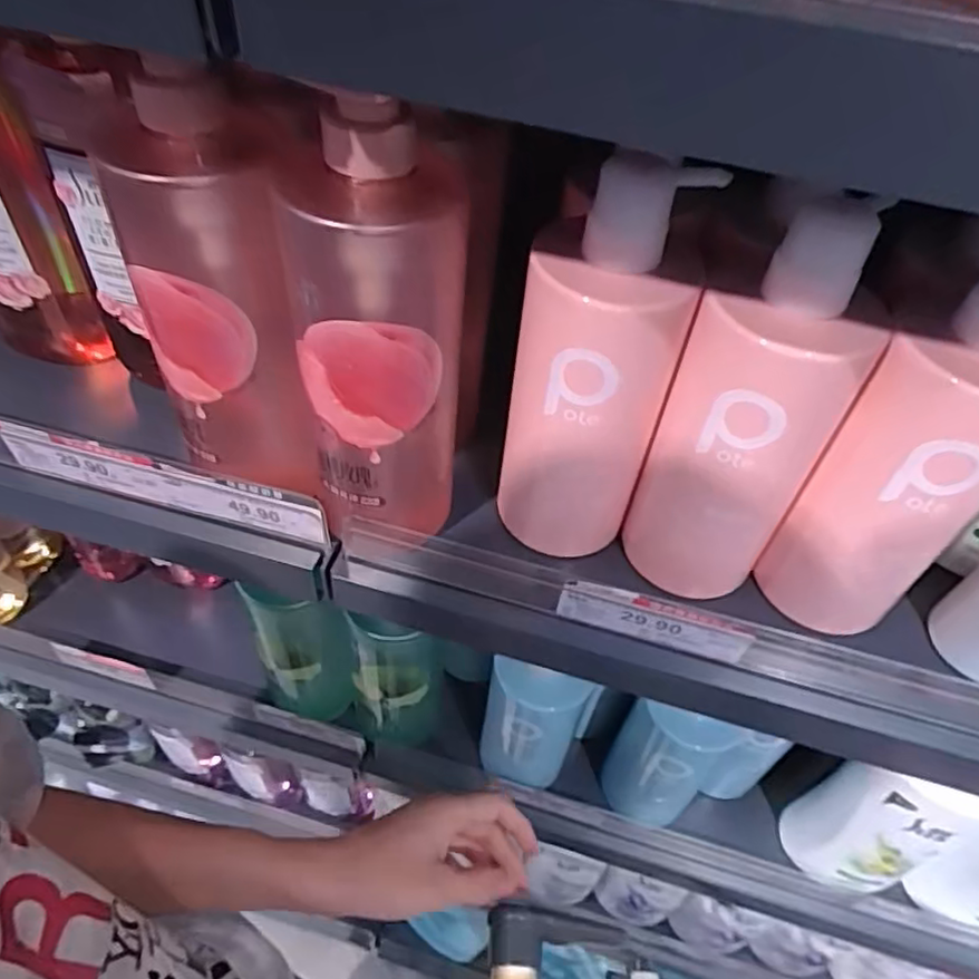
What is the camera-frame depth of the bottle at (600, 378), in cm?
36.1
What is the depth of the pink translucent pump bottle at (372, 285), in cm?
35.4
